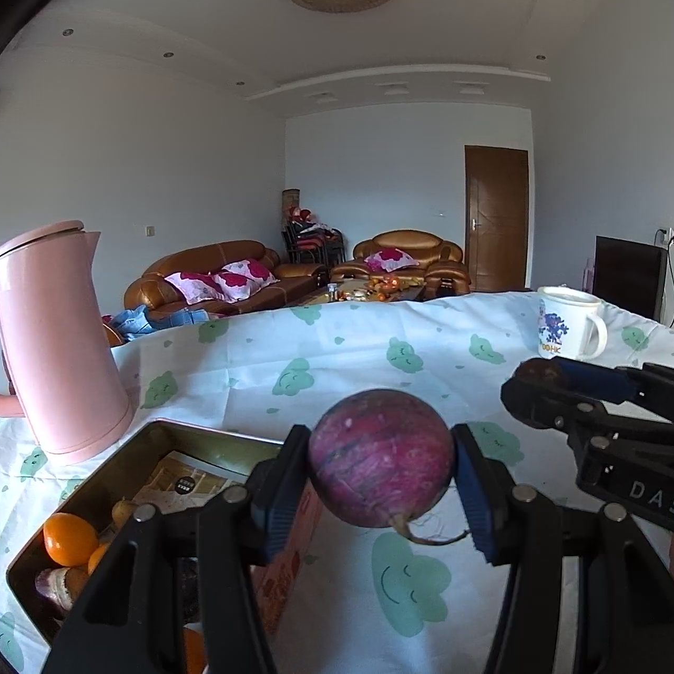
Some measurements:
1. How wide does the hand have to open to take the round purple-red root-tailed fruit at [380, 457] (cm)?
4.9 centimeters.
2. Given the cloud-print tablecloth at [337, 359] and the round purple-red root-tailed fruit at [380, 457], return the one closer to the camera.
The round purple-red root-tailed fruit.
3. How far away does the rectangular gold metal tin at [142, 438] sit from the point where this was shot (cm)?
19.8 centimeters.
